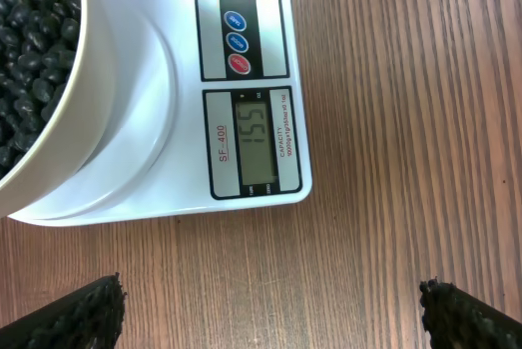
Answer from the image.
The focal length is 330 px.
Q1. Could you work out how far sideways the hand has to go to line up with the white bowl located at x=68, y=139? Measure in cm. Count right as positive.
A1. -8.3

Q2. Before grasping the kitchen scale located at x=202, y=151, what lateral and vertical alignment move is needed? Measure in cm. Positive means right and down.
A2. (-4.7, -0.2)

Q3. how far forward must the claw go to be level with the white bowl
Measure in cm.
A3. 4.9

